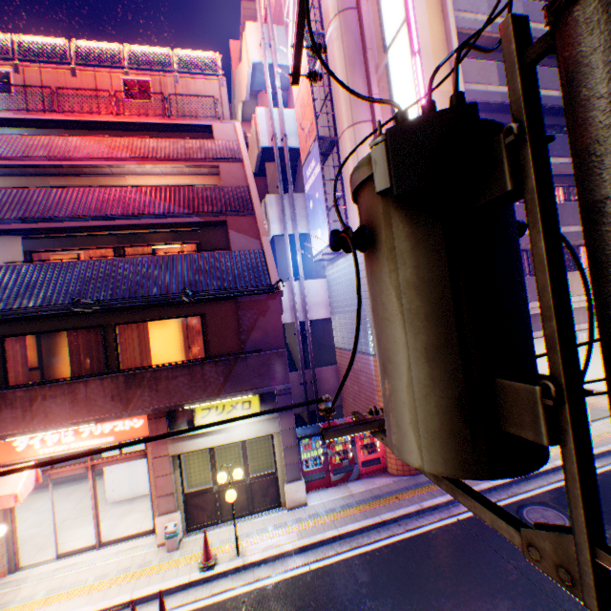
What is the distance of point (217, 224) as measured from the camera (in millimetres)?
12305

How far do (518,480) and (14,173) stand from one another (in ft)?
73.7

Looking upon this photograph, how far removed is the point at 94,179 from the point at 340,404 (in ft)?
51.3

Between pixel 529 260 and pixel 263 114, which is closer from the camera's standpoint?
pixel 529 260

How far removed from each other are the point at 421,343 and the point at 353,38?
14907mm

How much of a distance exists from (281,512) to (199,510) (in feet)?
8.67

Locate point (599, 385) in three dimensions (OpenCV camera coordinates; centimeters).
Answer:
(1710, 464, 1780)

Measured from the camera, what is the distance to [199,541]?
9.23 m

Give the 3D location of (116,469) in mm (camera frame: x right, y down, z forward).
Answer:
(-7469, 6486, 12102)

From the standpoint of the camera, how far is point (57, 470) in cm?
930

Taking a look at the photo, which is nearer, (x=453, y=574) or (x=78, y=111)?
(x=453, y=574)

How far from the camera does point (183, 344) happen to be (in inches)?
423

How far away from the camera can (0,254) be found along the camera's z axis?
10555 millimetres

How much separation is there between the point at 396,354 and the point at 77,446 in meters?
11.0

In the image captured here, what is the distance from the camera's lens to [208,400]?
9.00 meters

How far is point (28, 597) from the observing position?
26.1ft

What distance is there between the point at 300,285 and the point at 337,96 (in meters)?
8.39

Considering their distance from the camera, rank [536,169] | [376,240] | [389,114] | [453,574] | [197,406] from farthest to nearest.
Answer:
1. [389,114]
2. [197,406]
3. [453,574]
4. [376,240]
5. [536,169]

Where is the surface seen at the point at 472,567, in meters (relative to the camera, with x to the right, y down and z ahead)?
(4.07, 6.41, 7.47)

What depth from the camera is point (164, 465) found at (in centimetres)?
943

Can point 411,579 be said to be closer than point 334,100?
Yes

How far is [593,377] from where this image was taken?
18047 millimetres

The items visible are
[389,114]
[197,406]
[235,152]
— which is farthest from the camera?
[235,152]
